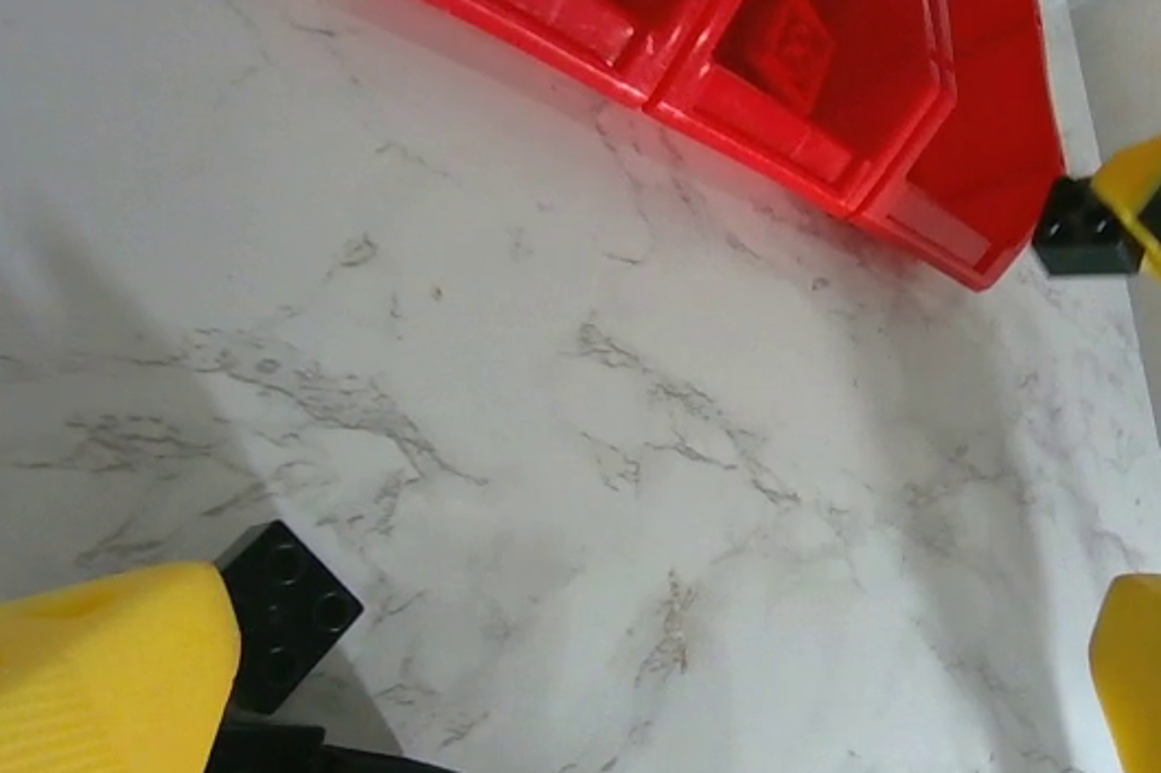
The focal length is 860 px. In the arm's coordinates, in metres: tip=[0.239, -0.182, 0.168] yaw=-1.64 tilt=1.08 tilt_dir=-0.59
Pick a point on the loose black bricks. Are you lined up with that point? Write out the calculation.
Loose black bricks: pixel (285, 605)
Where the gripper would land if lowered vertically: (216, 631)
Gap right in the image ≈ 0.008 m
Gap up in the image ≈ 0.006 m
Image right, in the arm's axes = (cos(yaw), sin(yaw)) = (cos(-1.64), sin(-1.64)) = (-0.069, -0.998)
Image up, in the arm's axes = (-sin(yaw), cos(yaw)) = (0.998, -0.069)
Move = gap right · image right + gap up · image up = 0.008 · (-0.069, -0.998) + 0.006 · (0.998, -0.069) = (0.005, -0.008) m
New position = tip + move = (0.239, -0.182) + (0.005, -0.008) = (0.244, -0.190) m
Distance to move = √(0.005² + (-0.008)²) = 0.009 m
Lined up (within 0.02 m)? 0.009 < 0.02, so yes
